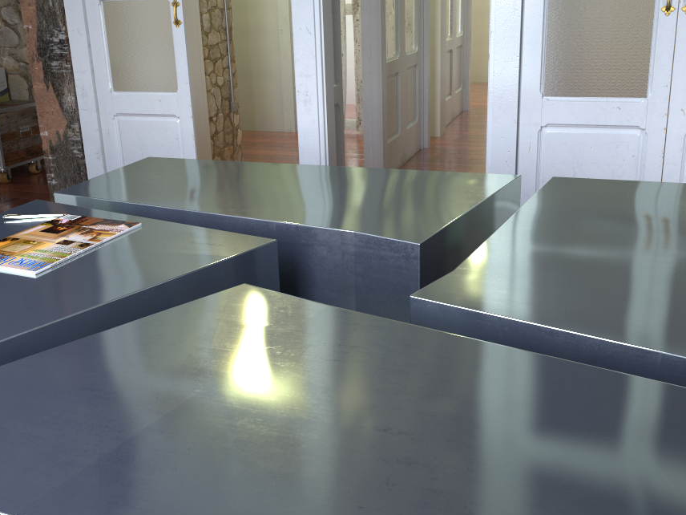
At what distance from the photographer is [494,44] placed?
2620mm

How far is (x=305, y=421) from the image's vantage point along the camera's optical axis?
0.84 metres

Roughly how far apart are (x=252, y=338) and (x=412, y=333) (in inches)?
9.1

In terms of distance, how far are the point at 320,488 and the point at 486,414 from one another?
226mm

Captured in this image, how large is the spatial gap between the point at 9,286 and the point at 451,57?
214 inches

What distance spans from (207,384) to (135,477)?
0.19 metres

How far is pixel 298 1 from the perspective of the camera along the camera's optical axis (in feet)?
9.21

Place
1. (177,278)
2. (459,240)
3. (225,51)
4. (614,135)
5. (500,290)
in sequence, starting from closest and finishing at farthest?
1. (500,290)
2. (177,278)
3. (459,240)
4. (614,135)
5. (225,51)

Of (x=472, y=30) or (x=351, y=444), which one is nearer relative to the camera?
(x=351, y=444)

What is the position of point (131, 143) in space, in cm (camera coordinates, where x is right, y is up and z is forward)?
(-101, 54, 334)

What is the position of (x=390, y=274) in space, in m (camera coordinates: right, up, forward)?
(0.10, -0.03, 1.46)

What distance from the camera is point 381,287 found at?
1484 millimetres

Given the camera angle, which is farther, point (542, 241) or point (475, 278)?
point (542, 241)

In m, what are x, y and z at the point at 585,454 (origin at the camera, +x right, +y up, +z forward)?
(0.25, -0.21, 0.77)

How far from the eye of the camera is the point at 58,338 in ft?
3.69

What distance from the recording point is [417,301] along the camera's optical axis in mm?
1161

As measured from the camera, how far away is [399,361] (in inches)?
38.0

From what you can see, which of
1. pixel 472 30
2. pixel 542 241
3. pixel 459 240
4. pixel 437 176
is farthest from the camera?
pixel 472 30

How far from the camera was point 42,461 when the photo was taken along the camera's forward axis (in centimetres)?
78

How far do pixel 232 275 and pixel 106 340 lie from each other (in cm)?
36

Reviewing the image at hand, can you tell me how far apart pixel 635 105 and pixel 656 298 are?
5.41ft

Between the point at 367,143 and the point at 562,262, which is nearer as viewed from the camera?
the point at 562,262

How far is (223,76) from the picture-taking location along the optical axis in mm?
4675
